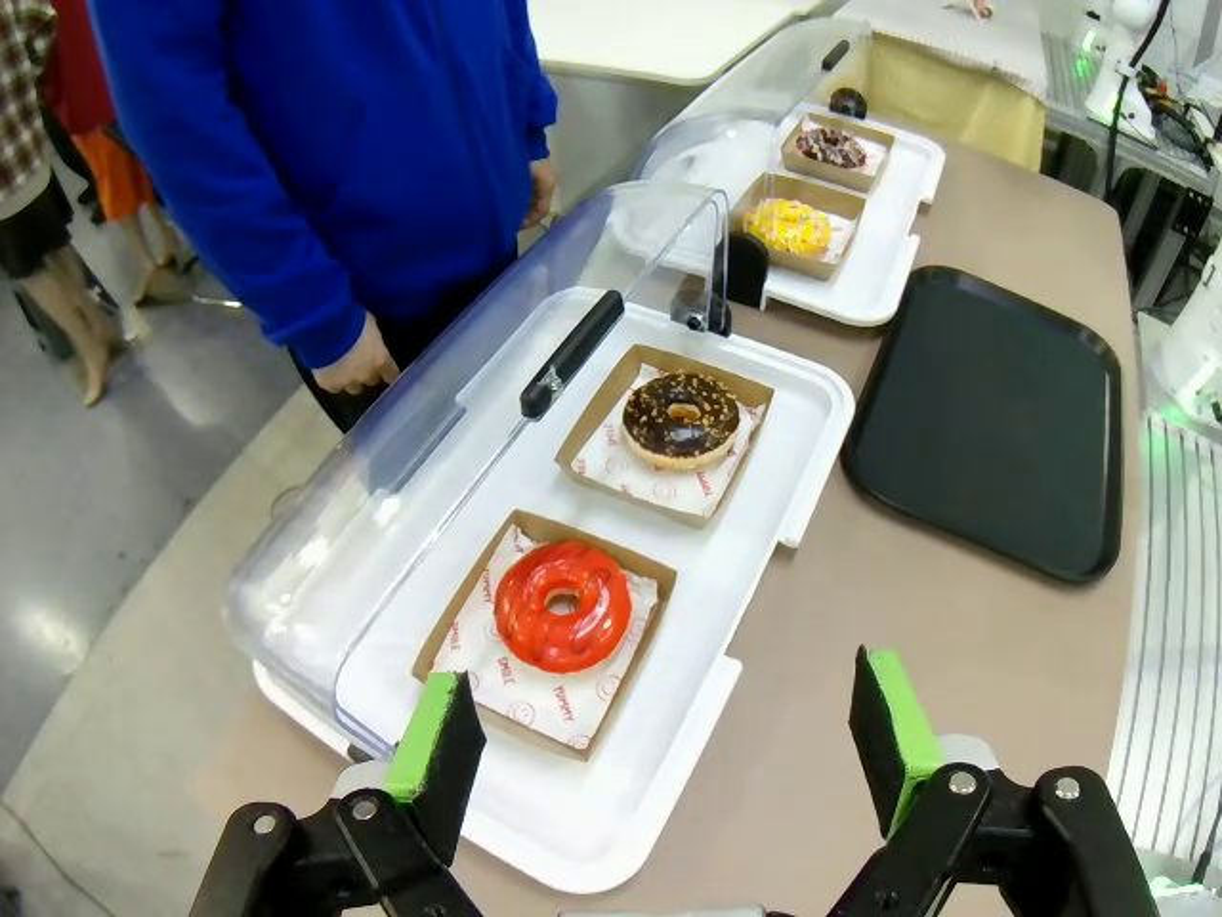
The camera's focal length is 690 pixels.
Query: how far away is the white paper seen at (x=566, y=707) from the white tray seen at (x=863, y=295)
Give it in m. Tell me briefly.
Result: 0.499 m
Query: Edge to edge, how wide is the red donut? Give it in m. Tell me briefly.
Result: I'd estimate 0.088 m.
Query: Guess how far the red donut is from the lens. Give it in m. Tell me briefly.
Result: That's 0.430 m.
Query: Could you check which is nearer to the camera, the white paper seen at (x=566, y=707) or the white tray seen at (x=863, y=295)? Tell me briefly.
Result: The white paper is nearer the lens.
